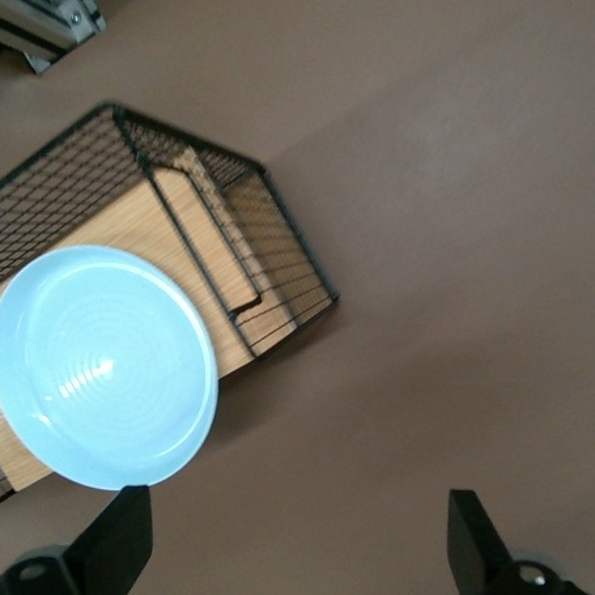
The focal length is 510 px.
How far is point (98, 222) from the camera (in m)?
0.38
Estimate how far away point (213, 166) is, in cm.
40.4
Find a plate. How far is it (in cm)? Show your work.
Position in the image: (103, 372)
Opposite edges: (102, 247), (102, 488)
Apparent size = 488 − 247 = 241 px
Actual size ≈ 18.6 cm
Distance = focal length × actual size / apparent size = 510 × 18.6 / 241 = 39.4 cm
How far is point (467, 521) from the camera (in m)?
0.13
